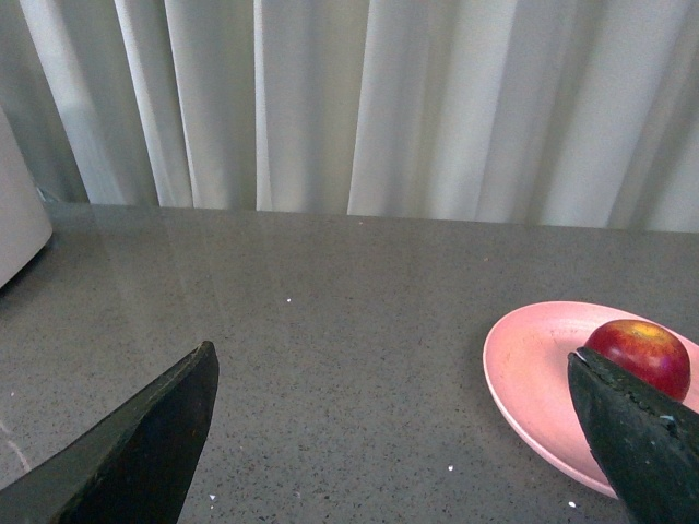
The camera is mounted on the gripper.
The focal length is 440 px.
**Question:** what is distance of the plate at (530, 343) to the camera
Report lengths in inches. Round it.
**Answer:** 18

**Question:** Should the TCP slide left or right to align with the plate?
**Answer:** right

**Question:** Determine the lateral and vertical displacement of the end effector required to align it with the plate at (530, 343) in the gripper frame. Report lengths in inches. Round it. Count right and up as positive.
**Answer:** [7, -9]

